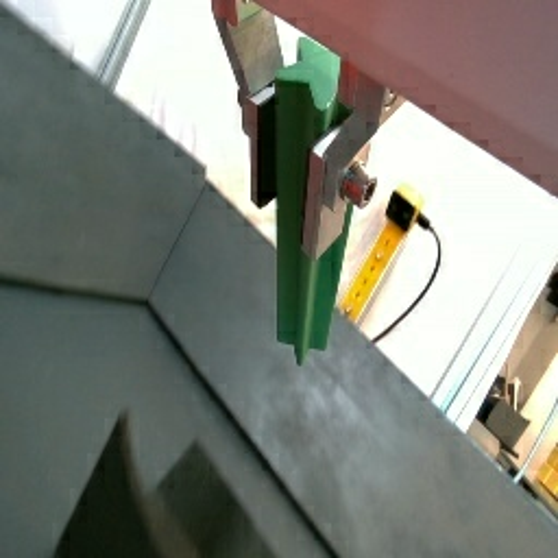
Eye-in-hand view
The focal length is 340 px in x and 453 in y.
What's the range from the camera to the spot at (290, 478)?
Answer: around 37.5 centimetres
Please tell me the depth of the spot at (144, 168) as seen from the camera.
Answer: around 48.7 centimetres
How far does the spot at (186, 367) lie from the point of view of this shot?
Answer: around 43.6 centimetres
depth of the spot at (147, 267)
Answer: around 47.8 centimetres
